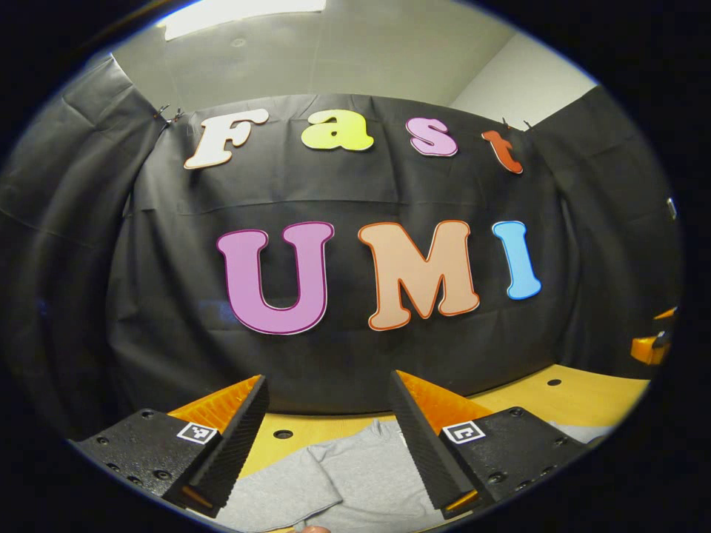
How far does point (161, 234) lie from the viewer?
514mm

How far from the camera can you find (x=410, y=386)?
0.393ft

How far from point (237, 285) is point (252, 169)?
0.396 metres

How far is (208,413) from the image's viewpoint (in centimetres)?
7.5

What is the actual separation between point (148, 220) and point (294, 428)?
31.66 inches

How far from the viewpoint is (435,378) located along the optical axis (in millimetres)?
583

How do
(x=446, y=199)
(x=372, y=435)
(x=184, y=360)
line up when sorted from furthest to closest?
(x=446, y=199) → (x=184, y=360) → (x=372, y=435)

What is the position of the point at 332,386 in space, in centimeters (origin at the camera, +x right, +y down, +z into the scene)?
(-5.4, 36.1, 55.5)

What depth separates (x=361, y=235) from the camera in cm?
60.3

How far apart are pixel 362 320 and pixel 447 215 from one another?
0.424m

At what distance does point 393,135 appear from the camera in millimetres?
698

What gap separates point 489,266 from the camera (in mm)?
626

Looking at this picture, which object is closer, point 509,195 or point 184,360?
point 184,360

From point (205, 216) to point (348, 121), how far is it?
60.8cm

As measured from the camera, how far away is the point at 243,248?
562 millimetres

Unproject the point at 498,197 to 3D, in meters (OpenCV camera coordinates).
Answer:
(0.515, -0.276, 0.699)

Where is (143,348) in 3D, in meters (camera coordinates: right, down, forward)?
(-0.591, 0.266, 0.428)

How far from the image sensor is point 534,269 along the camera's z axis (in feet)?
2.060

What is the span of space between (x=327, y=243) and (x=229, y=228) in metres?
0.277

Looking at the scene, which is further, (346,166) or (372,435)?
(346,166)

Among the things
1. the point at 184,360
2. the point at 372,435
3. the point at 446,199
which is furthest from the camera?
the point at 446,199

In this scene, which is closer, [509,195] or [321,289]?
[321,289]

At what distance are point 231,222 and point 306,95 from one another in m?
0.721
